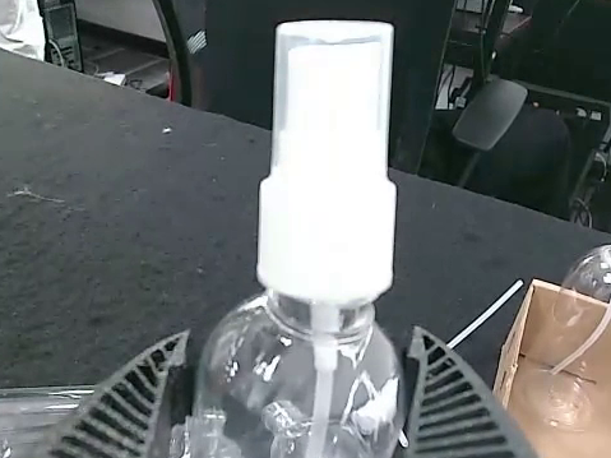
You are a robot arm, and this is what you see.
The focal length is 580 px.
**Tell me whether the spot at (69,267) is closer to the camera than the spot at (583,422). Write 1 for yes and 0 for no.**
0

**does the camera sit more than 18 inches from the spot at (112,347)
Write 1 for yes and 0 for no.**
0

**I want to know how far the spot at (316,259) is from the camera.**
About 4.0 inches.

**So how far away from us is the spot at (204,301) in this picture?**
About 14.4 inches.

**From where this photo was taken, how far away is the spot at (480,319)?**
About 15.0 inches.

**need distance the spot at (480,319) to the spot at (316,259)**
About 11.9 inches.

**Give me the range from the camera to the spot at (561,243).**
About 17.9 inches.

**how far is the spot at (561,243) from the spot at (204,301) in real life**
About 10.8 inches.

